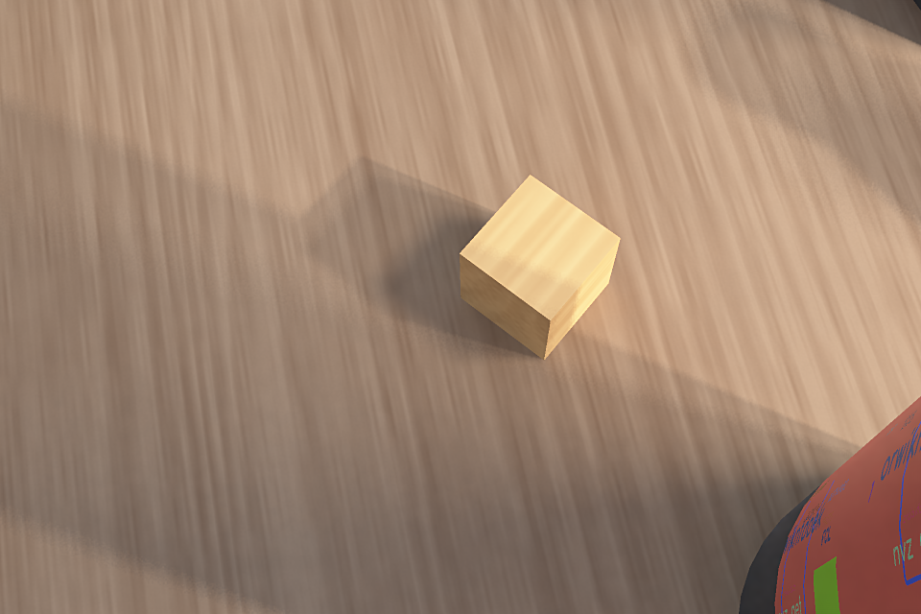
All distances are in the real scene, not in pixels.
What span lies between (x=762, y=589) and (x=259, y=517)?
0.13 m

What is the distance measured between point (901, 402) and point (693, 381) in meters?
0.06

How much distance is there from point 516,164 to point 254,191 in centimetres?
7.6

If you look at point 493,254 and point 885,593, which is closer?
point 885,593

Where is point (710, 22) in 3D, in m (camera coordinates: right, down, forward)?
(0.076, -0.087, 0.360)

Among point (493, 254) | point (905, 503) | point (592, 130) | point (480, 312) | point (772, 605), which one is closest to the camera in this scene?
point (905, 503)

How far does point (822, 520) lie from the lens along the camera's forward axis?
23.0 cm

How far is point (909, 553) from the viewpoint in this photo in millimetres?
176

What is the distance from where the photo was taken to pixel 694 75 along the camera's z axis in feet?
1.16

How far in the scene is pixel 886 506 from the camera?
188 mm

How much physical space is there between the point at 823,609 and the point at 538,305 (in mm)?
106

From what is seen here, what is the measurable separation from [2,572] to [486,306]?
0.466ft

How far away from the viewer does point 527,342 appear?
1.041 ft

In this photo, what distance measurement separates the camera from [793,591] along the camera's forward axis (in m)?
0.24

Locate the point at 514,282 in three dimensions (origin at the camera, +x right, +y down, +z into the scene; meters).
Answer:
(0.014, -0.006, 0.296)

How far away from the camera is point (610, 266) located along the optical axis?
0.31 m

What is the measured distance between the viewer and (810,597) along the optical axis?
228 millimetres

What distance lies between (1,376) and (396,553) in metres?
0.12

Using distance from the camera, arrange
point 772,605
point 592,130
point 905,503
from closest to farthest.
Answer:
point 905,503 → point 772,605 → point 592,130

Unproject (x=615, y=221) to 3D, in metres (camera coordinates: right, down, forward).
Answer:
(0.044, -0.024, 0.335)

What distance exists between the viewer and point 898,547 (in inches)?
7.09

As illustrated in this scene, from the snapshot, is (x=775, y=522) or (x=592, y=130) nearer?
(x=775, y=522)
